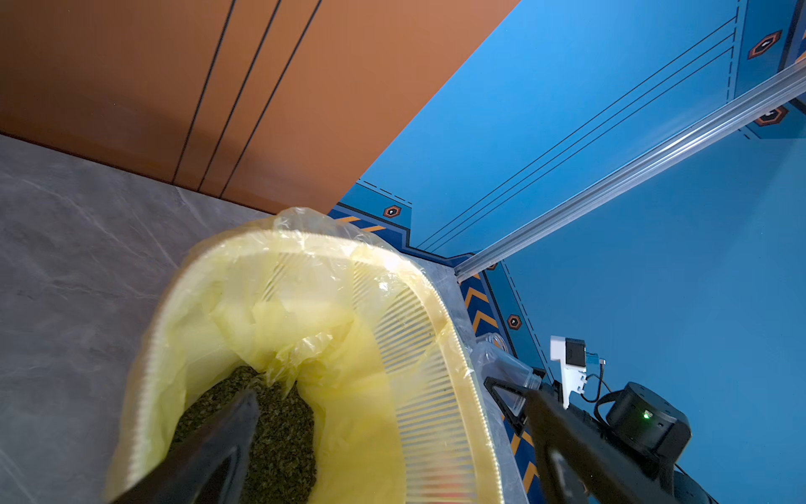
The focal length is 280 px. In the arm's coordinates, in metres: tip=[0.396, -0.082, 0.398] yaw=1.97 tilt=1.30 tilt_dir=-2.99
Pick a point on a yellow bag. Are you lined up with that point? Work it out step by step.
Yellow bag: at (312, 305)
Spot straight below the gripper: (162, 484)
Offset right in the picture ≈ 0.036 m
Offset up in the picture ≈ 0.130 m
Picture right, in the arm's axes = (cos(yaw), sin(yaw)) = (cos(1.97), sin(1.97)) = (-0.389, 0.921)
Picture up, in the arm's axes = (-sin(yaw), cos(yaw)) = (-0.921, -0.389)
Move = offset right × picture right + offset up × picture up = 0.036 × (-0.389, 0.921) + 0.130 × (-0.921, -0.389) = (-0.134, -0.017) m
Goal = tip + move = (0.396, -0.082) + (-0.134, -0.017) = (0.262, -0.099) m
Length of the move = √((-0.134)² + (-0.017)²) = 0.135 m
Lined up (within 0.02 m)? 0.135 ≥ 0.02, so no
